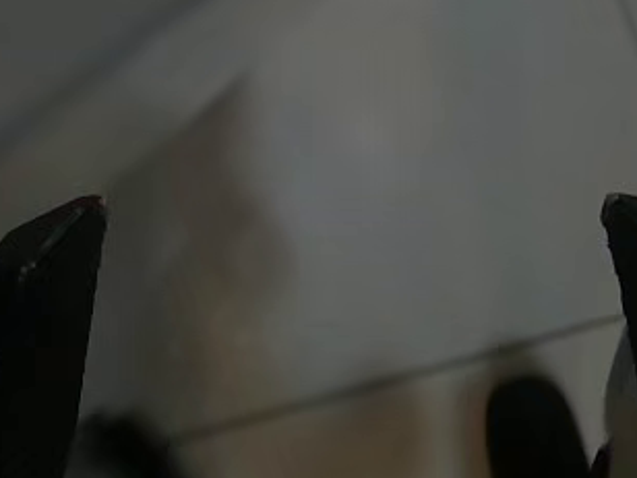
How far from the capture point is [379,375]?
0.557m

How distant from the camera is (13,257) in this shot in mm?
90

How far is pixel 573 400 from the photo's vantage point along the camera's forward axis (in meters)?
0.607

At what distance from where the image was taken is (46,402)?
87 millimetres

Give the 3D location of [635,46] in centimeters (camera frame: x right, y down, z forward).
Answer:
(27.4, -16.6, 69.5)

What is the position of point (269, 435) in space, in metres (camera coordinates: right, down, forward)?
(-0.030, 0.120, 0.521)

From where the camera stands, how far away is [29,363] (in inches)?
3.29

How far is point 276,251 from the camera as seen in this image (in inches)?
21.45

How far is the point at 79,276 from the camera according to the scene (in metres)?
0.100

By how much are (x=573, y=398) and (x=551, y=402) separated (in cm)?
3.1

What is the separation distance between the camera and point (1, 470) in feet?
0.252

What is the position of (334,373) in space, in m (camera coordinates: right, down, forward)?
(0.010, 0.086, 0.544)

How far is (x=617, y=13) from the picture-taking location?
0.697 meters
